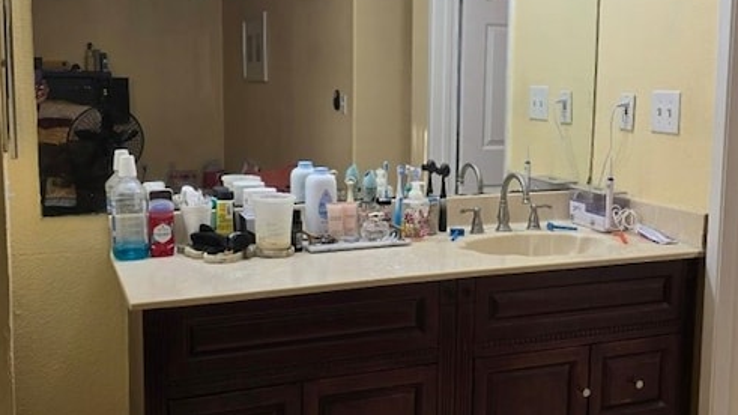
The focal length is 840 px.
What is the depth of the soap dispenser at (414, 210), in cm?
237.3
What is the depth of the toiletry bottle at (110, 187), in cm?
212.9
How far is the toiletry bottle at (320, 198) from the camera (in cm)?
229.1
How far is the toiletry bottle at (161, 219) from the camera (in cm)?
207.8
